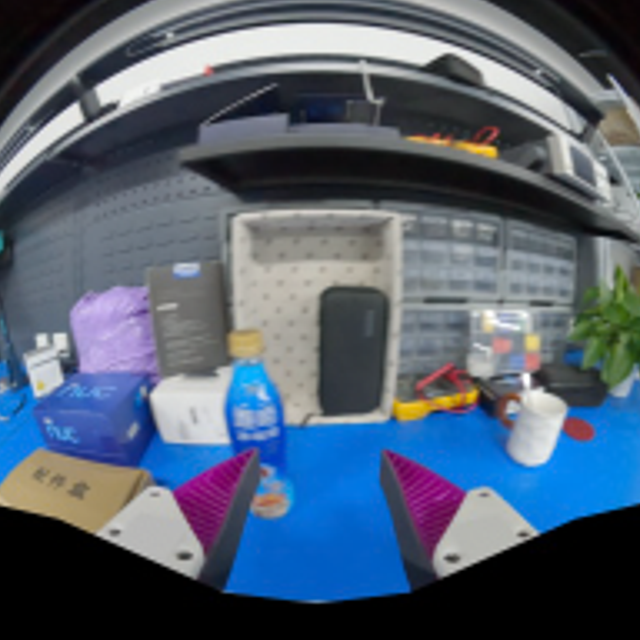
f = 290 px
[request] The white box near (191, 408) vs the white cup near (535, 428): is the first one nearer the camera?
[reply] No
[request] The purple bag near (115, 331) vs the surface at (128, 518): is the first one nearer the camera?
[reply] No
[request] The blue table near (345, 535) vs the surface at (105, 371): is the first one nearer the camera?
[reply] Yes
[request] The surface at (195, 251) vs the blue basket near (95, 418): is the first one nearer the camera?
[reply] No
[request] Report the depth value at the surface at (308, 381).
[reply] Roughly 544 mm.
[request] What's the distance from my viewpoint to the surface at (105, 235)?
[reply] I'd say 638 mm.
